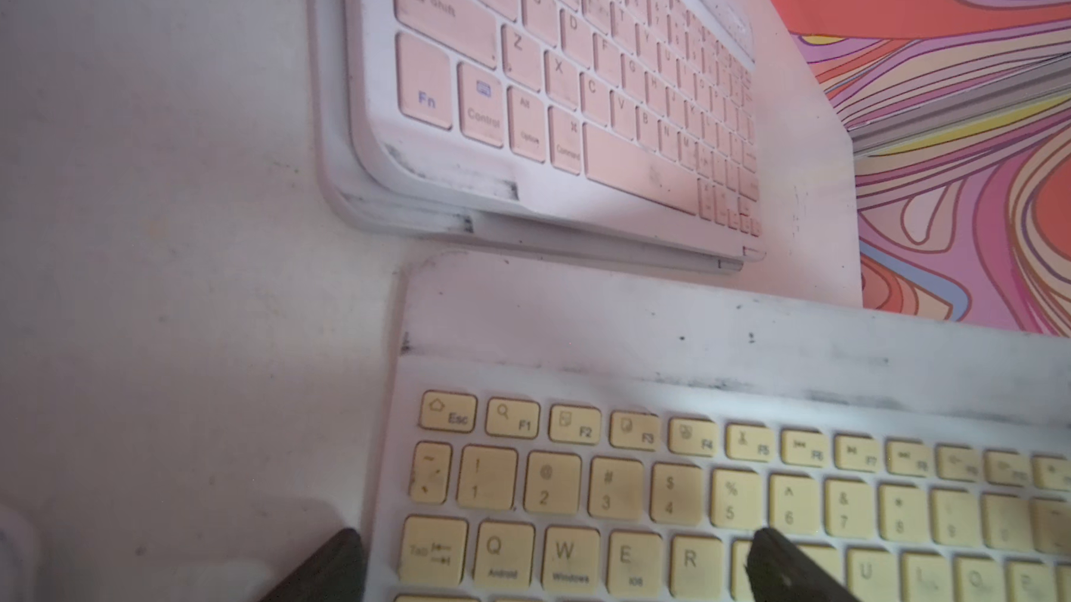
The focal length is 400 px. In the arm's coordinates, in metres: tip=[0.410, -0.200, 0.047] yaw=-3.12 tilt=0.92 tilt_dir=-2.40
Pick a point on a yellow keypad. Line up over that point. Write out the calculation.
Yellow keypad: at (573, 424)
Spot straight below the gripper: (530, 542)
Offset right in the image ≈ 0.012 m
Offset up in the image ≈ 0.027 m
Image right, in the arm's axes = (cos(yaw), sin(yaw)) = (cos(-3.12), sin(-3.12)) = (-1.000, -0.022)
Image up, in the arm's axes = (-sin(yaw), cos(yaw)) = (0.022, -1.000)
Move = offset right × image right + offset up × image up = 0.012 × (-1.000, -0.022) + 0.027 × (0.022, -1.000) = (-0.011, -0.027) m
Goal = tip + move = (0.410, -0.200) + (-0.011, -0.027) = (0.399, -0.227) m
Length of the move = √((-0.011)² + (-0.027)²) = 0.029 m
Lined up before moving (within 0.02 m)? 0.029 ≥ 0.02, so no
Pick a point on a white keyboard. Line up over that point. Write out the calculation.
White keyboard: at (558, 98)
Spot straight below the gripper: (530, 542)
Offset right in the image ≈ 0.021 m
Offset up in the image ≈ 0.125 m
Image right, in the arm's axes = (cos(yaw), sin(yaw)) = (cos(-3.12), sin(-3.12)) = (-1.000, -0.022)
Image up, in the arm's axes = (-sin(yaw), cos(yaw)) = (0.022, -1.000)
Move = offset right × image right + offset up × image up = 0.021 × (-1.000, -0.022) + 0.125 × (0.022, -1.000) = (-0.018, -0.125) m
Goal = tip + move = (0.410, -0.200) + (-0.018, -0.125) = (0.392, -0.325) m
Length of the move = √((-0.018)² + (-0.125)²) = 0.126 m
Lined up before moving (within 0.02 m)? 0.126 ≥ 0.02, so no
